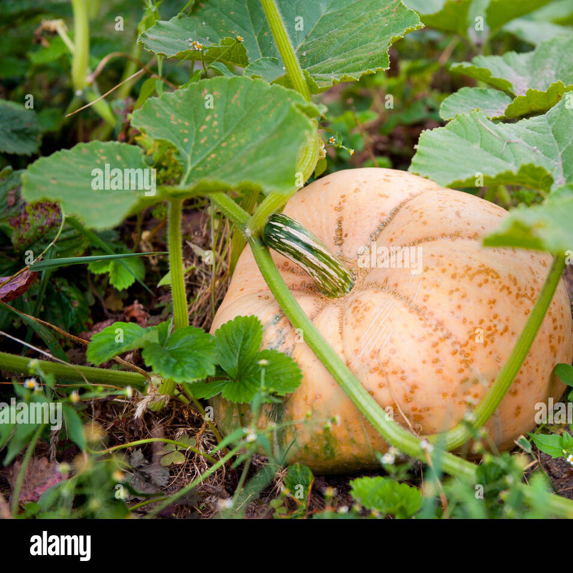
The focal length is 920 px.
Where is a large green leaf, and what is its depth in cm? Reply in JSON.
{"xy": [566, 67], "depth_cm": 111.9}
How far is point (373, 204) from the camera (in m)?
1.003
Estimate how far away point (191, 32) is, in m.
1.018
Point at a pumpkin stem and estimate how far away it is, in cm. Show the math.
Pixel: (308, 254)
Opposite edges: (268, 220), (350, 290)
Size in the image = sqrt((350 - 268)^2 + (290 - 220)^2) = 108 px
Physical size ≈ 11.0 cm
Distance = focal length * physical size / size in the image = 920 * 11.0 / 108 = 93.7 cm
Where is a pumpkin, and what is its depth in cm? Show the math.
Pixel: (402, 315)
Opposite edges: (215, 321), (567, 312)
Size in the image = sqrt((567 - 215)^2 + (321 - 312)^2) = 352 px
Physical size ≈ 35.2 cm
Distance = focal length * physical size / size in the image = 920 * 35.2 / 352 = 92.0 cm
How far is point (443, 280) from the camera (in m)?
0.909
